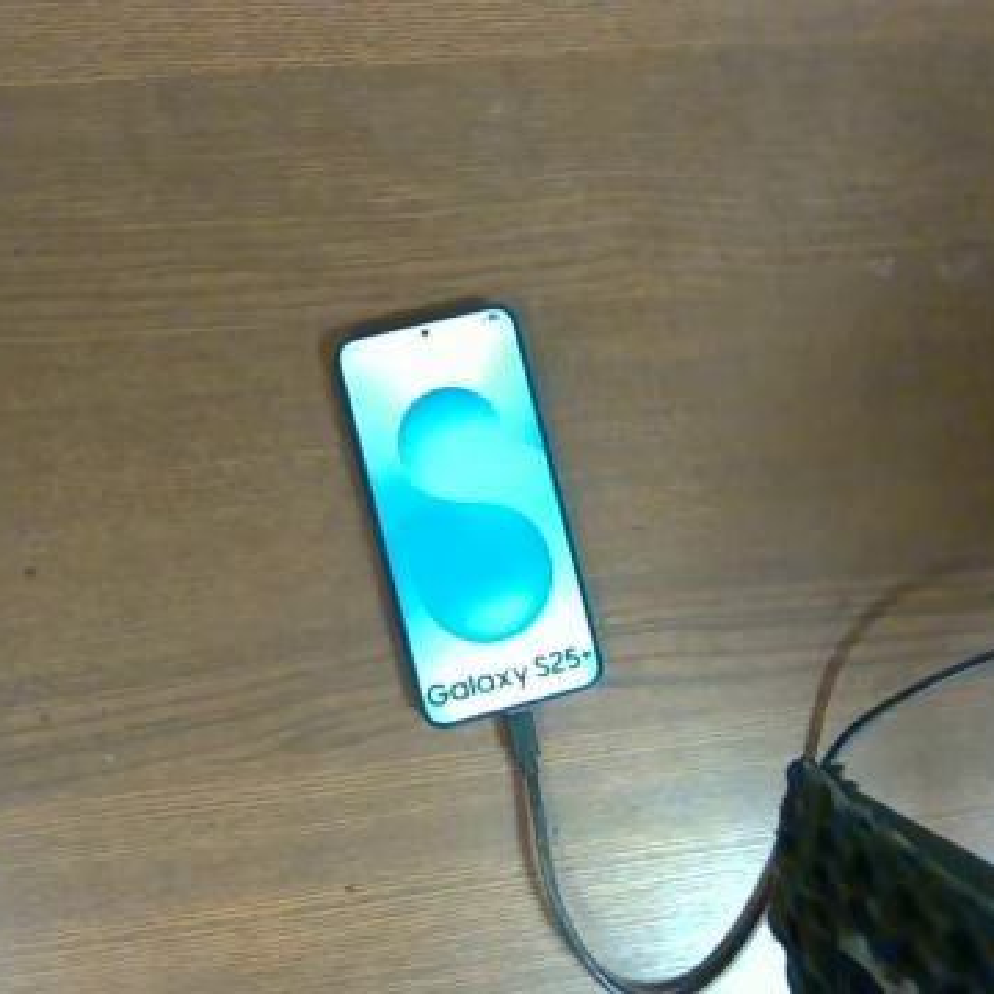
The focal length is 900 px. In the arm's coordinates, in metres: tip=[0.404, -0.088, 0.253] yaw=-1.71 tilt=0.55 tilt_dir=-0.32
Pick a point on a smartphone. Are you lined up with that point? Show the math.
Smartphone: at (437, 387)
Spot straight below the gripper: (293, 637)
Offset right in the image ~ 0.056 m
Offset up in the image ~ 0.100 m
Image right, in the arm's axes = (cos(yaw), sin(yaw)) = (cos(-1.71), sin(-1.71)) = (-0.139, -0.990)
Image up, in the arm's axes = (-sin(yaw), cos(yaw)) = (0.990, -0.139)
Move = offset right * image right + offset up * image up = 0.056 * (-0.139, -0.990) + 0.100 * (0.990, -0.139) = (0.091, -0.069) m
Goal = tip + move = (0.404, -0.088) + (0.091, -0.069) = (0.495, -0.157) m
Distance to move = sqrt(0.091**2 + (-0.069)**2) = 0.114 m
Lined up (within 0.02 m)? 0.114 >= 0.02, so no
